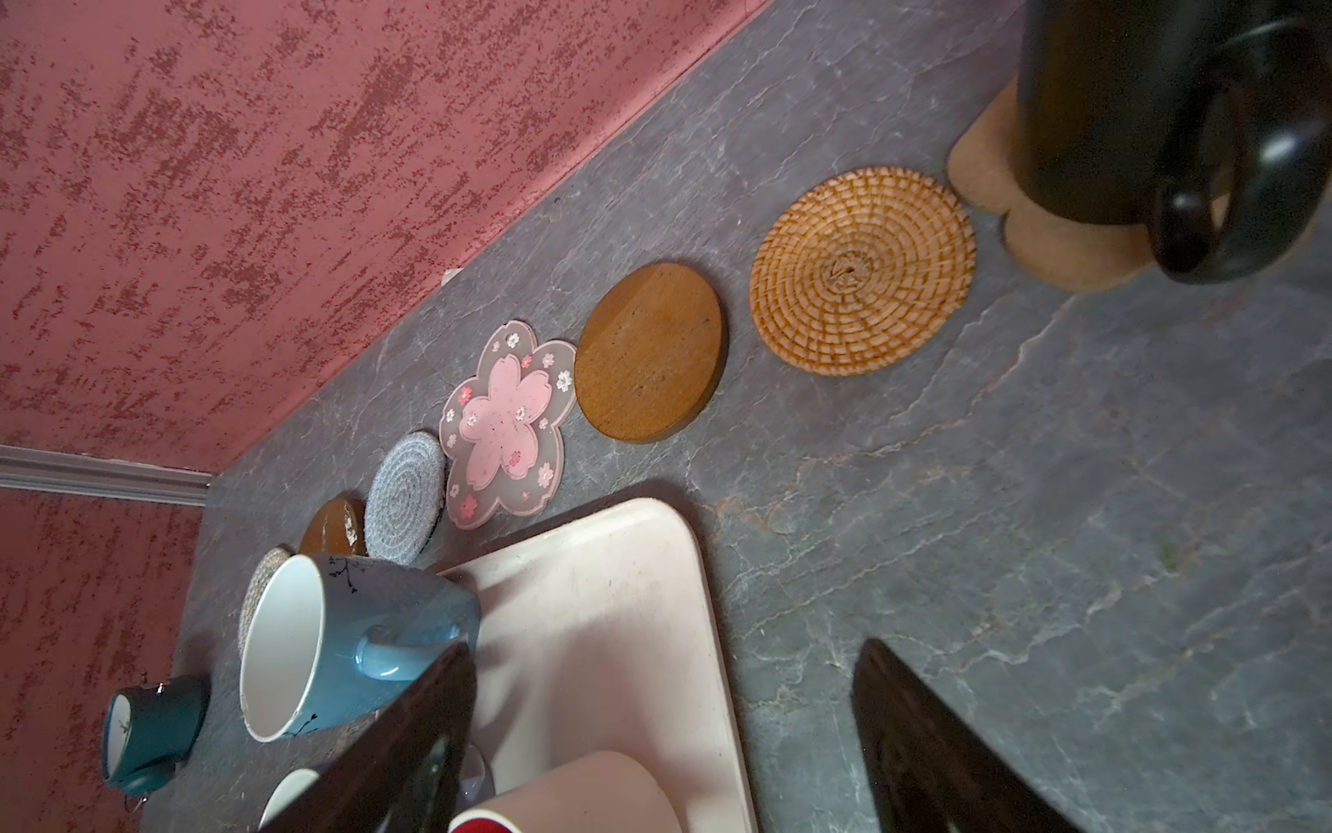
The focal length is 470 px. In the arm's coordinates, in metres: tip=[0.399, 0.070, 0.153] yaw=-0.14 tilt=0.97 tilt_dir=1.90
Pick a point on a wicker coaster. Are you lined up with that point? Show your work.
Wicker coaster: at (861, 271)
Spot straight below the gripper: (839, 636)
Gap right in the picture ≈ 0.034 m
Gap up in the picture ≈ 0.158 m
Picture right, in the arm's axes = (cos(yaw), sin(yaw)) = (cos(-0.14), sin(-0.14)) = (0.990, -0.140)
Picture up, in the arm's axes = (-sin(yaw), cos(yaw)) = (0.140, 0.990)
Move = gap right × picture right + gap up × picture up = 0.034 × (0.990, -0.140) + 0.158 × (0.140, 0.990) = (0.056, 0.152) m
New position = tip + move = (0.399, 0.070) + (0.056, 0.152) = (0.455, 0.222) m
Distance to move = √(0.056² + 0.152²) = 0.162 m
Lined up (within 0.02 m)? 0.162 ≥ 0.02, so no
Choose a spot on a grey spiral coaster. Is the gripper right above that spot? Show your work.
Grey spiral coaster: at (403, 497)
Spot straight below the gripper: (839, 636)
Gap right in the picture ≈ -0.339 m
Gap up in the picture ≈ 0.088 m
Picture right, in the arm's axes = (cos(yaw), sin(yaw)) = (cos(-0.14), sin(-0.14)) = (0.990, -0.140)
Picture up, in the arm's axes = (-sin(yaw), cos(yaw)) = (0.140, 0.990)
Move = gap right × picture right + gap up × picture up = -0.339 × (0.990, -0.140) + 0.088 × (0.140, 0.990) = (-0.323, 0.135) m
New position = tip + move = (0.399, 0.070) + (-0.323, 0.135) = (0.076, 0.205) m
Distance to move = √((-0.323)² + 0.135²) = 0.350 m
Lined up (within 0.02 m)? 0.350 ≥ 0.02, so no
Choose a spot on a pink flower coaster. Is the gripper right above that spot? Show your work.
Pink flower coaster: at (508, 422)
Spot straight below the gripper: (839, 636)
Gap right in the picture ≈ -0.220 m
Gap up in the picture ≈ 0.130 m
Picture right, in the arm's axes = (cos(yaw), sin(yaw)) = (cos(-0.14), sin(-0.14)) = (0.990, -0.140)
Picture up, in the arm's axes = (-sin(yaw), cos(yaw)) = (0.140, 0.990)
Move = gap right × picture right + gap up × picture up = -0.220 × (0.990, -0.140) + 0.130 × (0.140, 0.990) = (-0.200, 0.160) m
New position = tip + move = (0.399, 0.070) + (-0.200, 0.160) = (0.199, 0.230) m
Distance to move = √((-0.200)² + 0.160²) = 0.256 m
Lined up (within 0.02 m)? 0.256 ≥ 0.02, so no
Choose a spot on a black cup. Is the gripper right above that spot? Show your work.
Black cup: at (1111, 108)
Spot straight below the gripper: (839, 636)
Gap right in the picture ≈ 0.119 m
Gap up in the picture ≈ 0.150 m
Picture right, in the arm's axes = (cos(yaw), sin(yaw)) = (cos(-0.14), sin(-0.14)) = (0.990, -0.140)
Picture up, in the arm's axes = (-sin(yaw), cos(yaw)) = (0.140, 0.990)
Move = gap right × picture right + gap up × picture up = 0.119 × (0.990, -0.140) + 0.150 × (0.140, 0.990) = (0.139, 0.132) m
New position = tip + move = (0.399, 0.070) + (0.139, 0.132) = (0.538, 0.202) m
Distance to move = √(0.139² + 0.132²) = 0.192 m
Lined up (within 0.02 m)? 0.192 ≥ 0.02, so no
